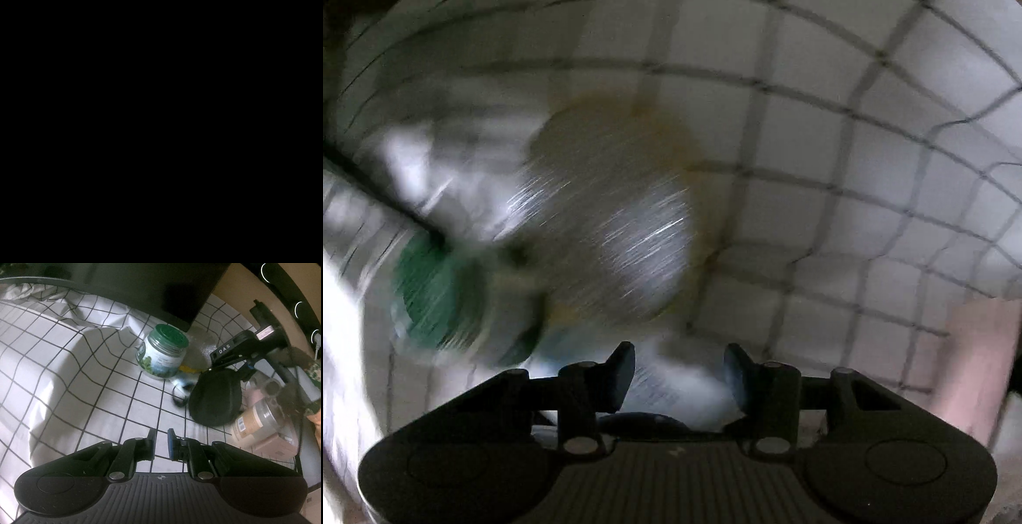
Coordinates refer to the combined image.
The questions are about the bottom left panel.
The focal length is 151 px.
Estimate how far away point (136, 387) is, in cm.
24.5
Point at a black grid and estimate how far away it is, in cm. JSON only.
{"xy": [59, 359], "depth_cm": 16.0}
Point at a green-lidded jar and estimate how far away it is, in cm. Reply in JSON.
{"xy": [162, 353], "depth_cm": 22.8}
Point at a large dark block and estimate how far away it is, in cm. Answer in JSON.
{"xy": [140, 286], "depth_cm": 20.7}
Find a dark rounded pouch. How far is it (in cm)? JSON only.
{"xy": [215, 397], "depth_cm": 24.4}
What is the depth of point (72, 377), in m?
0.179
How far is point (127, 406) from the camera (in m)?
0.215
